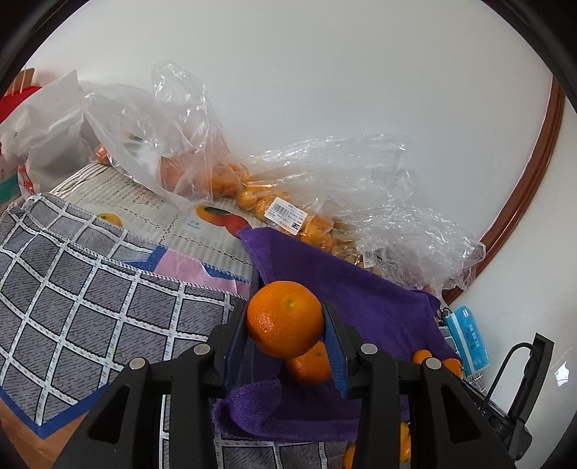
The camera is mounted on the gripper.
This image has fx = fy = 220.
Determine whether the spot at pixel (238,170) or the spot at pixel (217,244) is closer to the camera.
The spot at pixel (217,244).
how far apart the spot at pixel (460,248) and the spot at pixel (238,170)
Around 36.7 cm.
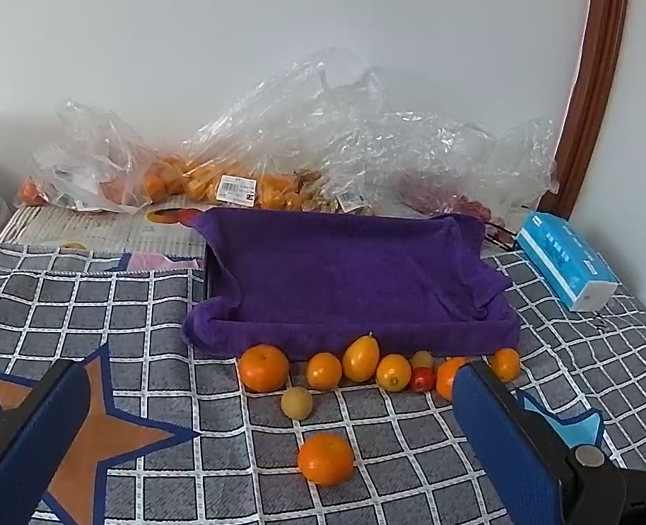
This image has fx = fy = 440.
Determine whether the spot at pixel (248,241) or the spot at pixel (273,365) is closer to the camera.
The spot at pixel (273,365).
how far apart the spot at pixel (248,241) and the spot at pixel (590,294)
Around 45.5 cm.
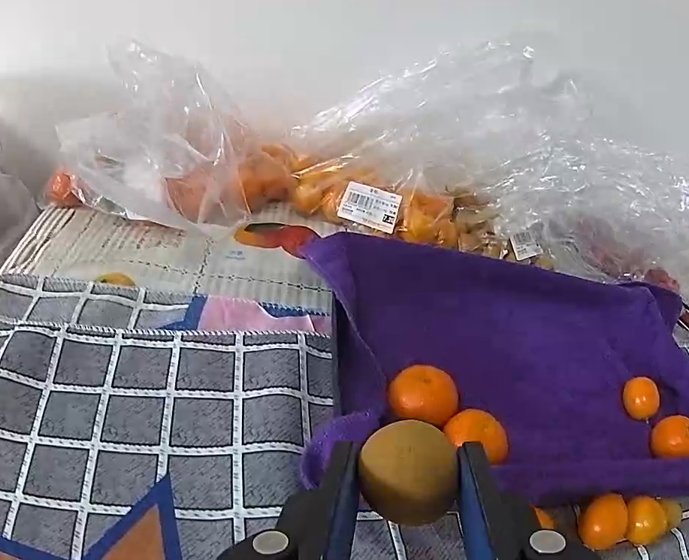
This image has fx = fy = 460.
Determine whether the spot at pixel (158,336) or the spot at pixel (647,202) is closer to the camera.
The spot at pixel (158,336).
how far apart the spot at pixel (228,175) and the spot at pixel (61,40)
Around 33.5 cm.
